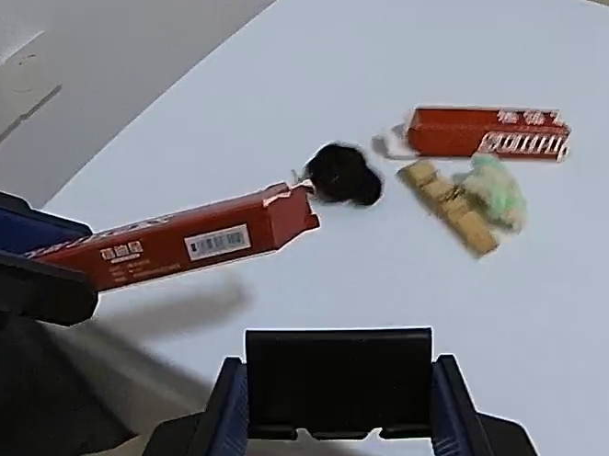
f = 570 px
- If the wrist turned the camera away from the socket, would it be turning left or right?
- Right.
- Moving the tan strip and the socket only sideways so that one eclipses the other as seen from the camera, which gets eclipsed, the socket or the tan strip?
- The socket.
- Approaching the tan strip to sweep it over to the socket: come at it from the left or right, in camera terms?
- Right.
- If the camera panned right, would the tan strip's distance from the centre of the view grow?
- No.
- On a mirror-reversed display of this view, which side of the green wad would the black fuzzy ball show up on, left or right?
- Right.
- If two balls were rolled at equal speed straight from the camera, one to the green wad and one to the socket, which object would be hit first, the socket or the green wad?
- The green wad.
